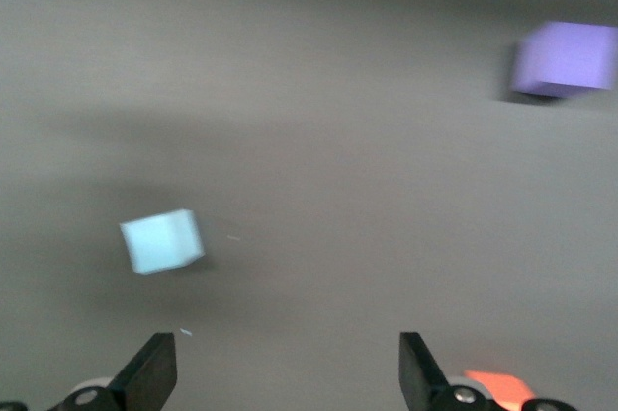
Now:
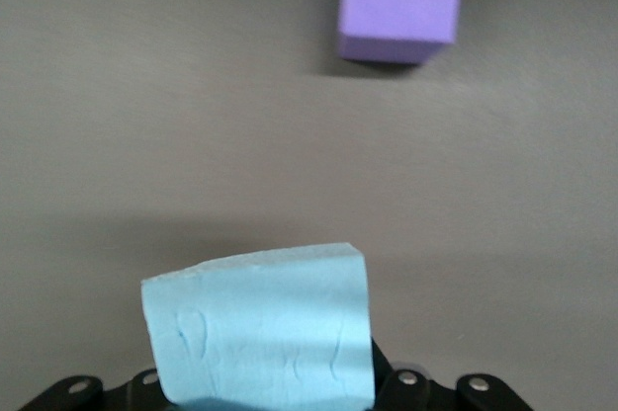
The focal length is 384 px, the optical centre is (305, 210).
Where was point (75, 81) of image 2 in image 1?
[350, 96]
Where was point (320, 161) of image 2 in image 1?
[498, 154]
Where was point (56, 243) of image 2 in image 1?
[321, 196]
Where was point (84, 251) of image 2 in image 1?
[338, 202]
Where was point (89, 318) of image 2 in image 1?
[334, 247]
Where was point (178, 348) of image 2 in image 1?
moved
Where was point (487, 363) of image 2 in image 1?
[595, 291]
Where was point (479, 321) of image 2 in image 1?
[591, 262]
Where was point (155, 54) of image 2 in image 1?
[403, 83]
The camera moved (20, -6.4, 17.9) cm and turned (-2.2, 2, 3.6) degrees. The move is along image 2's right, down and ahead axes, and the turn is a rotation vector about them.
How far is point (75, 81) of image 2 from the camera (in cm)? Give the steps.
In image 1: (350, 96)
Lens distortion: small
Without the rotation = (350, 96) rotated by (2.2, -2, -3.6) degrees = (329, 78)
Shift in x = 329 - 75 = 254 px
Pixels from centre = 329 - 305 = 24 px
Depth = (focal length × move right - pixels from centre × move ahead) / shift = (384 × 20 - 24 × 17.9) / 254 = (7680 - 429.6) / 254 = 7250.4 / 254 = 28.5 cm
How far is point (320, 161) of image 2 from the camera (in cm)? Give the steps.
In image 1: (498, 154)
Lens distortion: small
Without the rotation = (498, 154) rotated by (2.2, -2, -3.6) degrees = (478, 128)
Shift in x = 478 - 320 = 158 px
Pixels from centre = 478 - 305 = 173 px
Depth = (focal length × move right - pixels from centre × move ahead) / shift = (384 × 20 - 173 × 17.9) / 158 = (7680 - 3096.7) / 158 = 4583.3 / 158 = 29.0 cm
